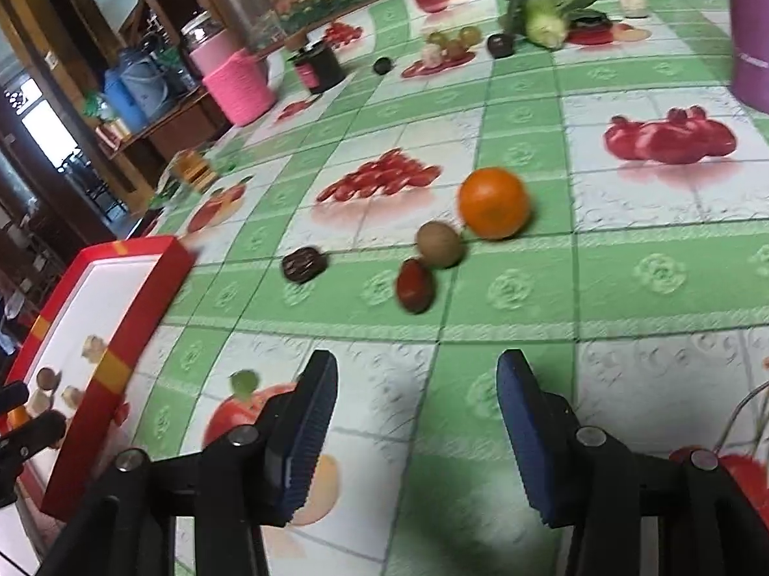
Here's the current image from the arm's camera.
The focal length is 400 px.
**If the aim is to nudge the greenish-brown fruit seen at (438, 243) so it ends up further from the dark wrinkled fruit seen at (303, 265), should the gripper contact the greenish-brown fruit seen at (438, 243) on its right or left side from the camera's perspective?**
left

**If the greenish-brown fruit seen at (438, 243) were turned to face the dark wrinkled fruit seen at (303, 265), would it be facing to the right or left in the photo?**
left

